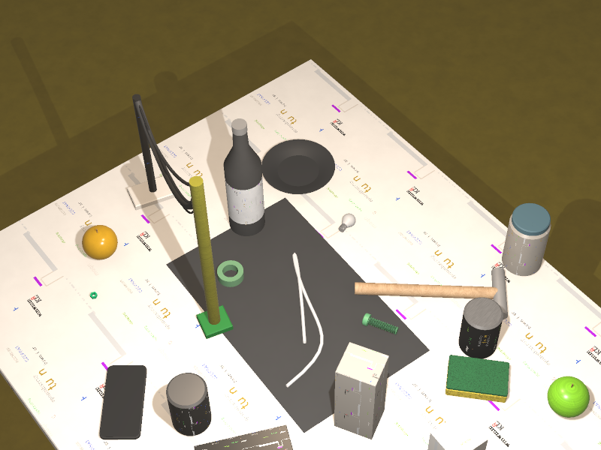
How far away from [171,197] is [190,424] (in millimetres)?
582

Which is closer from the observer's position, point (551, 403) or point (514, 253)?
point (551, 403)

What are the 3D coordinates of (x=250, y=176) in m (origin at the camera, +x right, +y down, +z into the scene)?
(-0.099, -0.096, 2.236)

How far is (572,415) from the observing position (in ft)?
6.77

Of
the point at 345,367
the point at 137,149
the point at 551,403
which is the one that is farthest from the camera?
the point at 137,149

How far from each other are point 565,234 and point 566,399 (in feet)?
5.15

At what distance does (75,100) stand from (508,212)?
154.5 centimetres

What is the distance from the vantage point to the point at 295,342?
7.254 feet

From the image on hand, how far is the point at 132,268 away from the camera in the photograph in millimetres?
2329

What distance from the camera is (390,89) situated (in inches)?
156.30

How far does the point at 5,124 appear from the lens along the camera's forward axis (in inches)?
153.14

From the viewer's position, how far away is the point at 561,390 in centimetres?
205.9

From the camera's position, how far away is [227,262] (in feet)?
7.59

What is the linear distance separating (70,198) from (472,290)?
34.82 inches

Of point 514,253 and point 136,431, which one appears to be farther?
point 514,253

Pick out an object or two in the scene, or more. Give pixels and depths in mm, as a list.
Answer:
- bolt (379, 324): 2214 mm

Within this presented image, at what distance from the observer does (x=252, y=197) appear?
2.29 meters

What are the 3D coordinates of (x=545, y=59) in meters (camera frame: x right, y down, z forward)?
(0.881, -0.595, 4.054)
